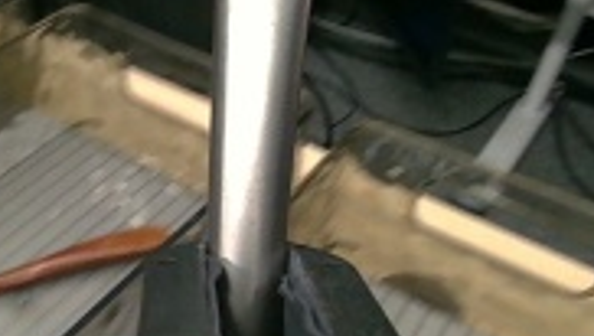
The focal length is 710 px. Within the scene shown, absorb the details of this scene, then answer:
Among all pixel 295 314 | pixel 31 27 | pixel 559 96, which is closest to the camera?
pixel 295 314

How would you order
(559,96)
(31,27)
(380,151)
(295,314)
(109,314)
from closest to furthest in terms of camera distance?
(295,314) → (109,314) → (380,151) → (31,27) → (559,96)

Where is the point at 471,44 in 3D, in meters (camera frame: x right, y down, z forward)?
(0.426, -0.305, 1.932)

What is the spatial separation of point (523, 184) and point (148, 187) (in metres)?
0.189

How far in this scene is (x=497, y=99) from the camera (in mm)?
1755

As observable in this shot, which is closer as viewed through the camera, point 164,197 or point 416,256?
point 416,256

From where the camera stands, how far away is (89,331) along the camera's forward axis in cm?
22.9

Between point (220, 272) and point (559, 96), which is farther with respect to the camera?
point (559, 96)

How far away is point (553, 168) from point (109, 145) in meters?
1.345

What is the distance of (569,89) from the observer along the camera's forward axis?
1818mm

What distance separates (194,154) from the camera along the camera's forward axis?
389 millimetres

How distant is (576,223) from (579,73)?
166.8 cm

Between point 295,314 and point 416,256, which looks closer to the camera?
point 295,314

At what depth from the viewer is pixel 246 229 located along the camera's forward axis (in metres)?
0.099

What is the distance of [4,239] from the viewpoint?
345mm

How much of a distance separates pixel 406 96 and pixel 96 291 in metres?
1.464

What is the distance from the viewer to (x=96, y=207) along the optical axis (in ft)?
1.217

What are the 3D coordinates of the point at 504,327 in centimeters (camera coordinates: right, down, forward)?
(9.4, 7.4, 34.0)

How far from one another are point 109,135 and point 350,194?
152 millimetres

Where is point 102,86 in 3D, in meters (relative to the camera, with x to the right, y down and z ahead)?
(-0.111, -0.047, 0.400)

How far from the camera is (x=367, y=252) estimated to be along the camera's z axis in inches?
14.22

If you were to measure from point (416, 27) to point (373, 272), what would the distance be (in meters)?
1.372

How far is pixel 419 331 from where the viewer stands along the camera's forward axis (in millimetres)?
337
